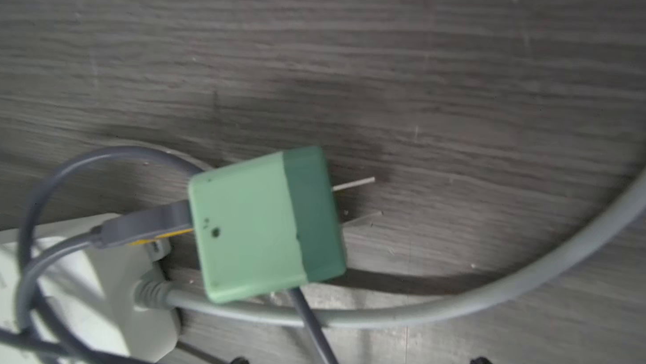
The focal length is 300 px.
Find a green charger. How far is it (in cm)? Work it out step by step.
Location: (263, 203)
Opposite edges: (196, 239), (335, 209)
Size in the image = sqrt((335 - 196)**2 + (239 - 209)**2) = 142 px
True size ~ 4.8 cm
Distance = focal length * true size / size in the image = 300 * 4.8 / 142 = 10.1 cm
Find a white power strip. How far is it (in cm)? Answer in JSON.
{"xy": [89, 283], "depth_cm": 13.0}
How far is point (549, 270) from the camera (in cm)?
10.8
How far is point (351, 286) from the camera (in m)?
0.13
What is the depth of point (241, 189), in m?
0.10
